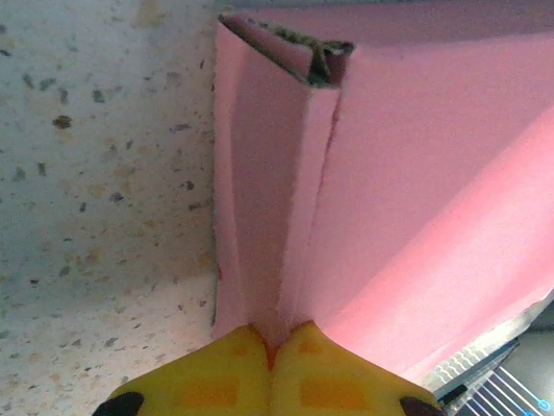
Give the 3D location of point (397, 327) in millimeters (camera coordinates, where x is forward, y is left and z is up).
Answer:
(129, -38, -38)

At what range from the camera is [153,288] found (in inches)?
3.65

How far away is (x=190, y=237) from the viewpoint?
9.0 cm

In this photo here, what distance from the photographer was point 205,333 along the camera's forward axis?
117 mm

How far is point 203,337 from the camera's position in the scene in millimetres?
117

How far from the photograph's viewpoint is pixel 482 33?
6.6 centimetres

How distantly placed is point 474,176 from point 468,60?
3.6 cm

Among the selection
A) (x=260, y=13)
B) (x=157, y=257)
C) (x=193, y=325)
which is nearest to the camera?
(x=260, y=13)

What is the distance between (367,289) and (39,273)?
6.9 centimetres

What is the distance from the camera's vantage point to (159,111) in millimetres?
68

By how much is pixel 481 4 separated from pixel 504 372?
846mm

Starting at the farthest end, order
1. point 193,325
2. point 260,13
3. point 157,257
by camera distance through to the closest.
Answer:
point 193,325, point 157,257, point 260,13

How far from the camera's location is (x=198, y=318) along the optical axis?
4.34 inches

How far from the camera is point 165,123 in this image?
0.230 feet

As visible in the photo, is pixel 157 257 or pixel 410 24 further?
pixel 157 257

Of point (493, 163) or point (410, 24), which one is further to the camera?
point (493, 163)

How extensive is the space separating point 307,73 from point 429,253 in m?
0.07

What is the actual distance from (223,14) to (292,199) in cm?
3.2

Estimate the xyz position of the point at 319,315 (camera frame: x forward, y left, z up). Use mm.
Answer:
(90, -9, -24)

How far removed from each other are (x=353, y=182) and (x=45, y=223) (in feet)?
0.17

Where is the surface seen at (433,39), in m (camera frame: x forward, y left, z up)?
(0.059, -0.023, 0.024)

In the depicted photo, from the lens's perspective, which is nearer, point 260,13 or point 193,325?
point 260,13

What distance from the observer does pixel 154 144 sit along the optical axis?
0.07 metres
